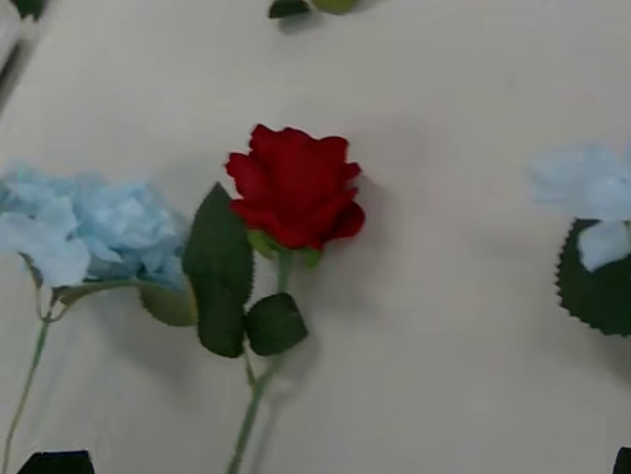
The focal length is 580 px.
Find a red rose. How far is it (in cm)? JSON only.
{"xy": [291, 187], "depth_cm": 30.4}
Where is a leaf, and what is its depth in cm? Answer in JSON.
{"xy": [274, 324], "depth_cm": 32.2}
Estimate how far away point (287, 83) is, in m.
0.42
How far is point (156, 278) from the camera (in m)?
0.40
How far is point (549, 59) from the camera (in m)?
0.31
